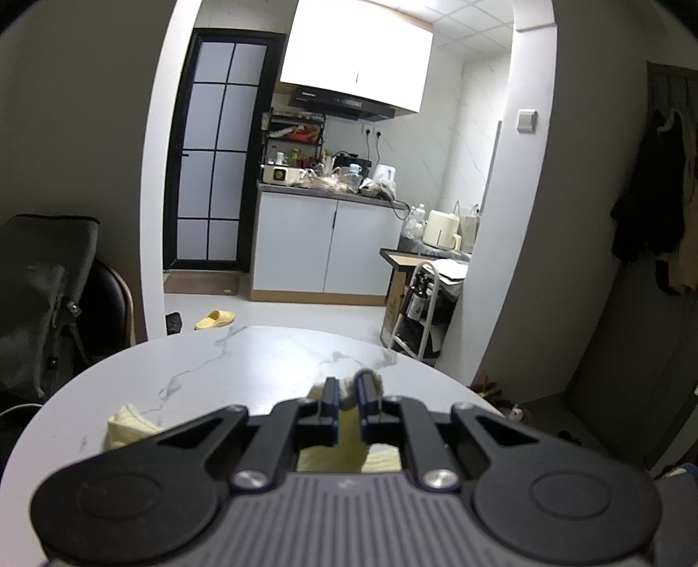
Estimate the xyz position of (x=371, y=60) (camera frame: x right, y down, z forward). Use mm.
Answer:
(168, -1612, 1642)

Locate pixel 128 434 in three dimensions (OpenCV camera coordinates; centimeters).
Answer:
(-18.6, 10.9, 21.5)

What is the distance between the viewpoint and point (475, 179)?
219.6cm

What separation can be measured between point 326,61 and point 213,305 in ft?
5.75

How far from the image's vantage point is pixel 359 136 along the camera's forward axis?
222.5 cm

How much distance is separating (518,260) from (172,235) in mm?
2318

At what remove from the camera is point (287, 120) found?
198.5 centimetres

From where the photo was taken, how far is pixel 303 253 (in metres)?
2.05

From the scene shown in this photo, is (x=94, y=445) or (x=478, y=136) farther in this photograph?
(x=478, y=136)

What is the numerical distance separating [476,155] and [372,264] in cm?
122.7

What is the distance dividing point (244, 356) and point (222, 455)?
0.35m

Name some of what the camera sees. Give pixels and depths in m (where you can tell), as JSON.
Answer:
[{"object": "towel", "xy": [347, 432]}, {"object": "chair", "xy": [39, 301]}, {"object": "small trolley", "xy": [423, 301], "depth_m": 1.344}]

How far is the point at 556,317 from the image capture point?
3.977 feet

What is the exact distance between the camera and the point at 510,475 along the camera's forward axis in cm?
5.4

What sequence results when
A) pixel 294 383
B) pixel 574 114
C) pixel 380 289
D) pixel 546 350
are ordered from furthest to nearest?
1. pixel 380 289
2. pixel 546 350
3. pixel 574 114
4. pixel 294 383

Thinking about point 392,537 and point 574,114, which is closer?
point 392,537

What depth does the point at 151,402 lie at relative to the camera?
0.951ft

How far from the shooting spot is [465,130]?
2.25 meters
